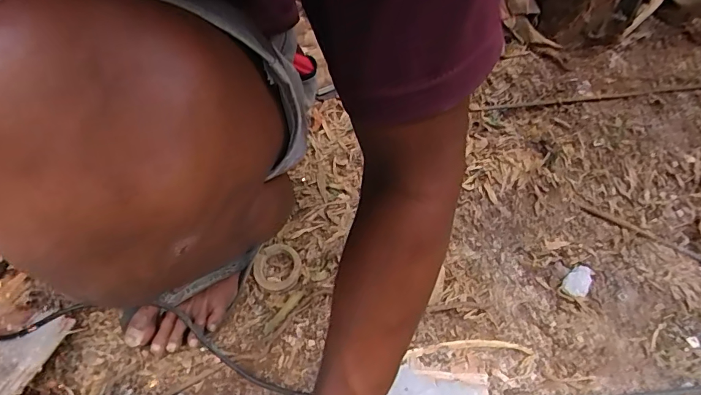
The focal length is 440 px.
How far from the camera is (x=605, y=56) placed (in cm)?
78.1

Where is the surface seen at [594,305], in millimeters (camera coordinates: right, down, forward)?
(319, 142, 581)

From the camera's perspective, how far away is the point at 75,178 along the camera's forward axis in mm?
152

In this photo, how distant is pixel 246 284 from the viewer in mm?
606

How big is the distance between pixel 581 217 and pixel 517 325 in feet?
0.674

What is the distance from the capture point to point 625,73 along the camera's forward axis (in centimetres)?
77.0

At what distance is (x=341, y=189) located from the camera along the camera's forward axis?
678 mm

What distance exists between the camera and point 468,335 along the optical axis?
55.9cm

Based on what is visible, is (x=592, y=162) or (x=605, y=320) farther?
(x=592, y=162)

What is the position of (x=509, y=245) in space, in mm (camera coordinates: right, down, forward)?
(227, 68, 633)

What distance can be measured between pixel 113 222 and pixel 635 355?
0.612m

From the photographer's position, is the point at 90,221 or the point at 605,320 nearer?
the point at 90,221

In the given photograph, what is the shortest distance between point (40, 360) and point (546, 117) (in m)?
0.764

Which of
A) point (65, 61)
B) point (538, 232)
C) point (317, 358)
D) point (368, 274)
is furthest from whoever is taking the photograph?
point (538, 232)

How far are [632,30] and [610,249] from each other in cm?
39.7

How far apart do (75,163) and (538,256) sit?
0.591 meters

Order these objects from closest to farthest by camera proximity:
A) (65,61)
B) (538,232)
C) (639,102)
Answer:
(65,61), (538,232), (639,102)

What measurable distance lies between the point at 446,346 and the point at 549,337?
13.5cm

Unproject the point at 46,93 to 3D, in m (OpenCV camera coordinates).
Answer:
(-0.100, -0.034, 0.146)

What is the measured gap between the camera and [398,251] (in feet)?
1.014

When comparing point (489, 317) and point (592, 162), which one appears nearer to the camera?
point (489, 317)

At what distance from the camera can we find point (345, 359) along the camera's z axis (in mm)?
340

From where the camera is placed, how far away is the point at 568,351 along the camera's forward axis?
0.553 metres
